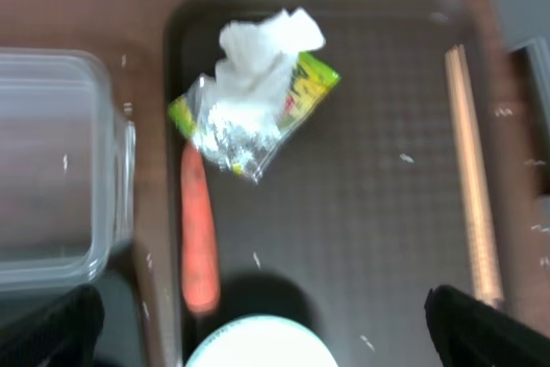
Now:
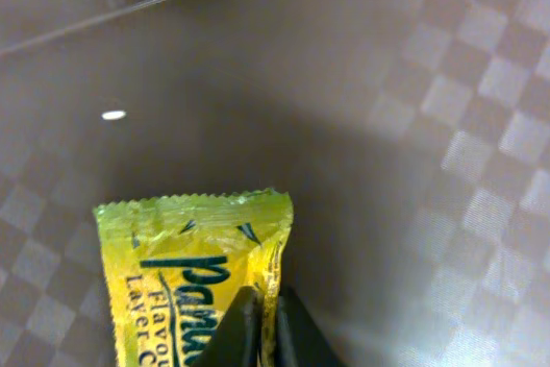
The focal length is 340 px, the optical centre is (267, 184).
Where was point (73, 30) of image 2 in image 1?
[242, 14]
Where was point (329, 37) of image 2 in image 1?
[327, 41]
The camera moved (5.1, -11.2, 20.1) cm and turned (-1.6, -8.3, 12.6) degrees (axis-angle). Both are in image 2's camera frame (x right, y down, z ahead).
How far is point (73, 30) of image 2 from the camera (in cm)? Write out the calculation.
Match in image 1: (242, 14)
Lens distortion: small
Without the rotation = (242, 14) rotated by (1.6, 8.3, -12.6) degrees = (253, 8)
Disparity in x = 253 − 73 = 180 px
Pixels from centre = 253 − 267 = -14 px
Depth = (focal length × move right − pixels from centre × move ahead) / disparity = (340 × 5.1 − (-14) × 20.1) / 180 = (1734 − (-281.4)) / 180 = 2015.4 / 180 = 11.2 cm
